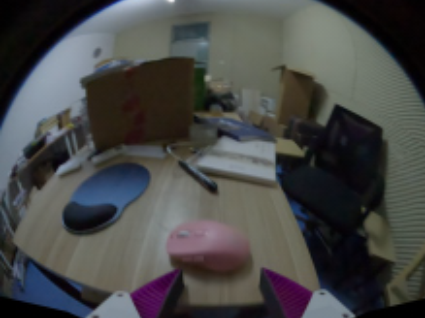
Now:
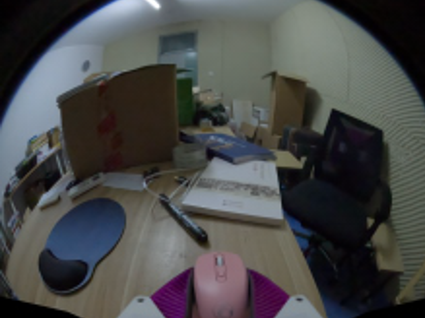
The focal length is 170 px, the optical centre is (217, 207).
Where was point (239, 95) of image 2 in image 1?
[249, 85]
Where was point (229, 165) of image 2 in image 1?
[236, 142]
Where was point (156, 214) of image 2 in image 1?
[176, 172]
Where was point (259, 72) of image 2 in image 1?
[269, 64]
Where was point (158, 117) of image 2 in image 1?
[177, 100]
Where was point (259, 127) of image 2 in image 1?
[266, 116]
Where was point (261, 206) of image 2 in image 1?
[259, 170]
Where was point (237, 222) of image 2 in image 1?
[240, 180]
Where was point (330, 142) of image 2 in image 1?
[332, 135]
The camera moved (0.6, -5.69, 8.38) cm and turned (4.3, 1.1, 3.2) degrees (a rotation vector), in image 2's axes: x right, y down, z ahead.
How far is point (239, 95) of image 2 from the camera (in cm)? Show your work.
Match in image 1: (249, 85)
Lens distortion: too large to triangulate
Depth ≈ 299.6 cm
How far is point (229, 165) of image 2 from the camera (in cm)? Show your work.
Match in image 1: (236, 142)
Lens distortion: small
With the camera's turn undone = (236, 142) rotated by (-4.3, -1.1, -3.2) degrees = (229, 156)
Shift in y = 156 - 165 = -9 px, too small to triangulate
Depth ≈ 42.6 cm
